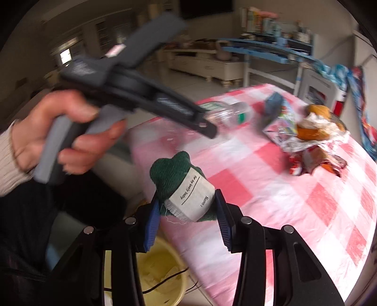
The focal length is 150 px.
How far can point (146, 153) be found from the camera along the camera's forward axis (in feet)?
0.751

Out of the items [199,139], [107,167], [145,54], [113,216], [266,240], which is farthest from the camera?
[107,167]

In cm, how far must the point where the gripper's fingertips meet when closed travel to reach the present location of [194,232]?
4.5

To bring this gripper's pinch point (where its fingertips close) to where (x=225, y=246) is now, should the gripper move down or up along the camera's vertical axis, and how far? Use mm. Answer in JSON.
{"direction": "down", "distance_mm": 56}

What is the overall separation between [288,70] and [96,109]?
61.47 inches

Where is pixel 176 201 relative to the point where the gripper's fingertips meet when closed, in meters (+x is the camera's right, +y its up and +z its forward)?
(-0.010, 0.004, -0.023)

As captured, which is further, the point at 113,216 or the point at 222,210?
the point at 113,216

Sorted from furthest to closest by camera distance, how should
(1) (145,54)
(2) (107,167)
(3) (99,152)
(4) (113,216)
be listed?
(2) (107,167) → (4) (113,216) → (3) (99,152) → (1) (145,54)

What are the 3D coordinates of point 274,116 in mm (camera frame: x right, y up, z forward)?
(149, 71, 210)

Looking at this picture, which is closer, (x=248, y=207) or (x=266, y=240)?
(x=266, y=240)

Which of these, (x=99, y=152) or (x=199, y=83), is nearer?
(x=99, y=152)

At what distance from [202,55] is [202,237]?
1954mm

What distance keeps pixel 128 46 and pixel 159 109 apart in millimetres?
59

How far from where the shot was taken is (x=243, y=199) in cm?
16.3

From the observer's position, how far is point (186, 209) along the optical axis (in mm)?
106

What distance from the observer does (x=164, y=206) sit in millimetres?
109

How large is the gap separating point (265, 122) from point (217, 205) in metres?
0.226

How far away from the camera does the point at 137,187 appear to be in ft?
1.914

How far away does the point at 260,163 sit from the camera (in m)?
0.197

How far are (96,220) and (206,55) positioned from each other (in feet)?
6.180

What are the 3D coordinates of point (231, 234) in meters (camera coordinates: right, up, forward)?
(0.023, -0.042, 0.069)

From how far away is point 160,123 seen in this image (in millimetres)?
284

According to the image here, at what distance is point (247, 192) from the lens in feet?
0.554

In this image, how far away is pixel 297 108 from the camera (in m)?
0.299

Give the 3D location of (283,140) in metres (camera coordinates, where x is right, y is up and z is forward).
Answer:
(0.161, 0.030, 0.209)

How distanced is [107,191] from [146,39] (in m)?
0.366

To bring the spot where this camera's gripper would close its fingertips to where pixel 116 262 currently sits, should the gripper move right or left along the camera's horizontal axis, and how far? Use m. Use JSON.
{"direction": "left", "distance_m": 0.032}
